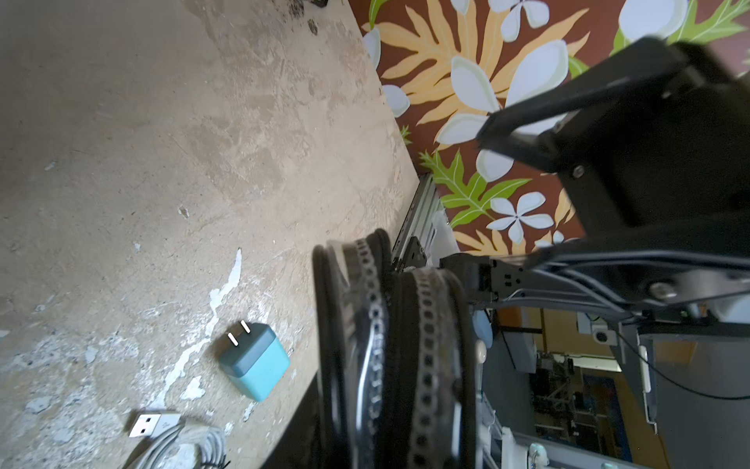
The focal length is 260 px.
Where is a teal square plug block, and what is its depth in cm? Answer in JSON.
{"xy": [254, 362], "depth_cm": 21.5}
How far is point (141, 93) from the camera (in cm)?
19.5
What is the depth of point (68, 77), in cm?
16.5
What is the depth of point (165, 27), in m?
0.213
